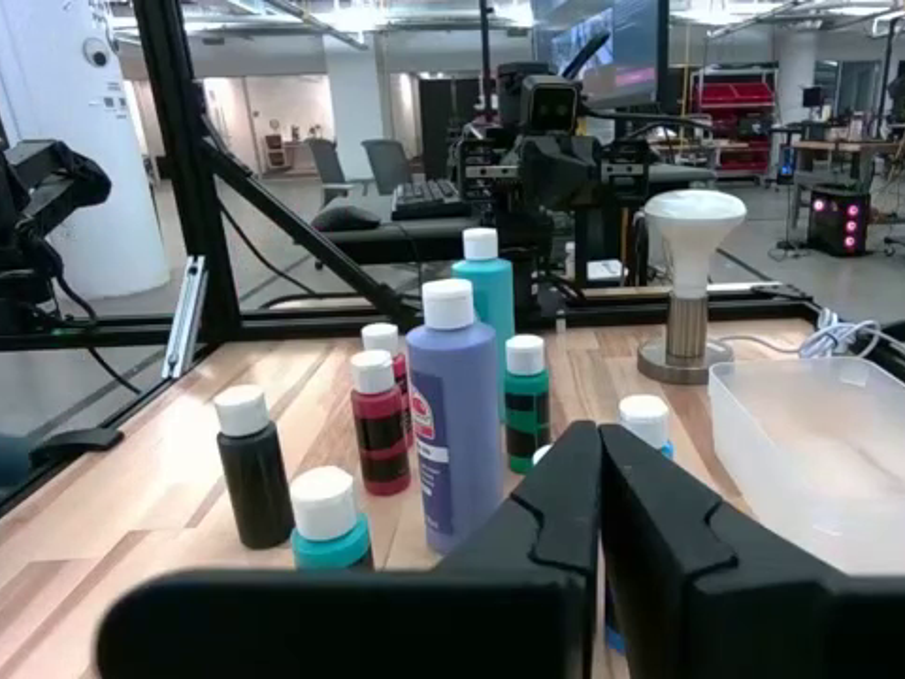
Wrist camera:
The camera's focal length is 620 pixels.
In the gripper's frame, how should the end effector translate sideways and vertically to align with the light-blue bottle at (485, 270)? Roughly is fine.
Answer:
Left by 57 mm / down by 60 mm.
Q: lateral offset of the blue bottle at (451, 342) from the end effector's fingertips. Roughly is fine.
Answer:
Left by 60 mm.
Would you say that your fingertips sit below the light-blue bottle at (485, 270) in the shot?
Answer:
Yes.
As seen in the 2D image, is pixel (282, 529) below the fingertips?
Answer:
Yes.
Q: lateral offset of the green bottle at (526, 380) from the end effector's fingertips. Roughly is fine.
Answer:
Left by 23 mm.
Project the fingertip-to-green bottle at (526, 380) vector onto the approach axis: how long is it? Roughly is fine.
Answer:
299 mm.
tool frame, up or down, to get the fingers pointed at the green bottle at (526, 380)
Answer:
Down.
